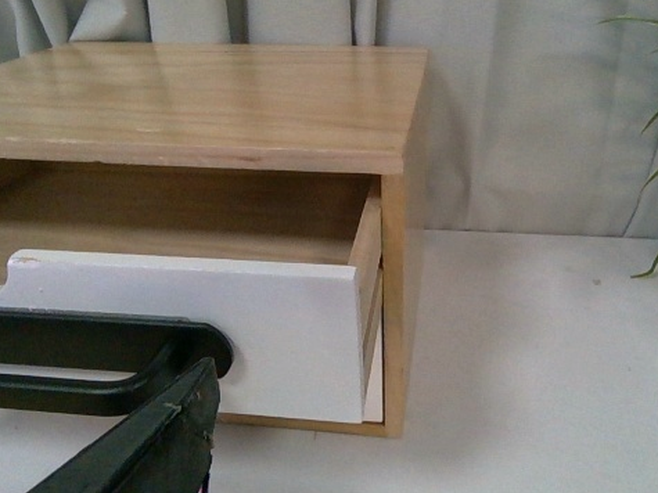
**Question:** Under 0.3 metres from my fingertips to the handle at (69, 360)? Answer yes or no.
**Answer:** Yes.

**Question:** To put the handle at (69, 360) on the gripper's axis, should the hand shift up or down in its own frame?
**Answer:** Down.

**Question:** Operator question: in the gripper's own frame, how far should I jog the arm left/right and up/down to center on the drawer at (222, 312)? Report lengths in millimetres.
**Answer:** Left 73 millimetres, then down 61 millimetres.

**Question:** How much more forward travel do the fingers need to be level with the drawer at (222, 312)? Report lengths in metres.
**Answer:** About 0.099 metres.

